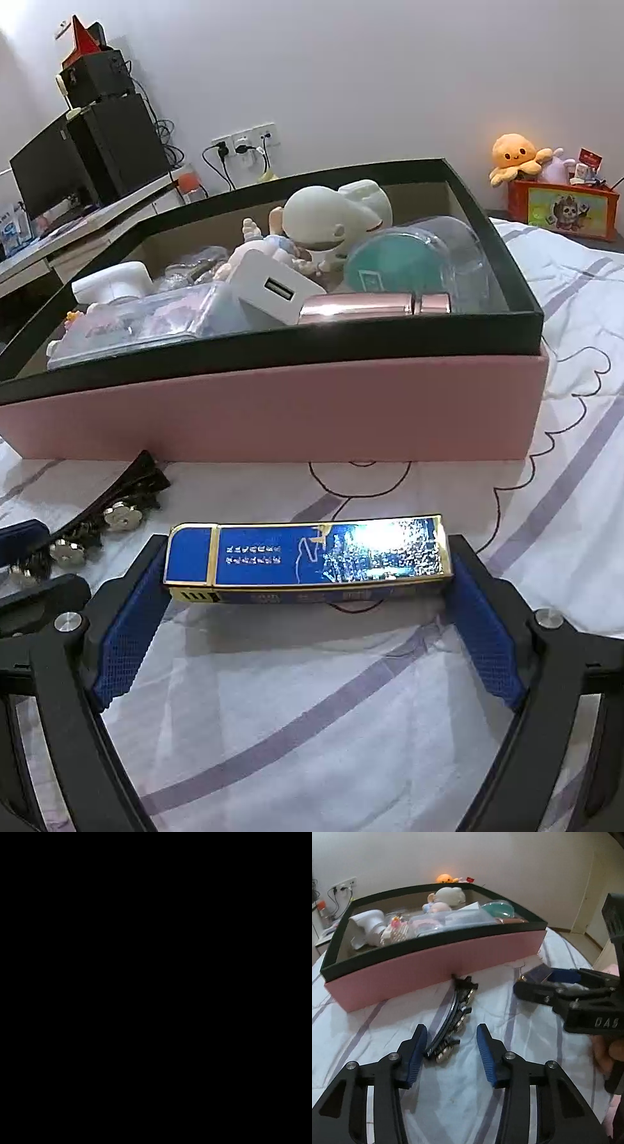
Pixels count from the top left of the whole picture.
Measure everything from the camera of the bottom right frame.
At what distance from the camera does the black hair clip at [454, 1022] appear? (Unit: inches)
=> 4.7
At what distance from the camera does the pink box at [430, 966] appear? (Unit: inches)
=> 5.2
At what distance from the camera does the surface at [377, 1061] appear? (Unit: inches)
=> 3.6
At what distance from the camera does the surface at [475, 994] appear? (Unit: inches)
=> 5.9
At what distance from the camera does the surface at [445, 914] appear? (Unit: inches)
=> 5.2
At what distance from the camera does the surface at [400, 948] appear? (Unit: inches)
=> 4.1
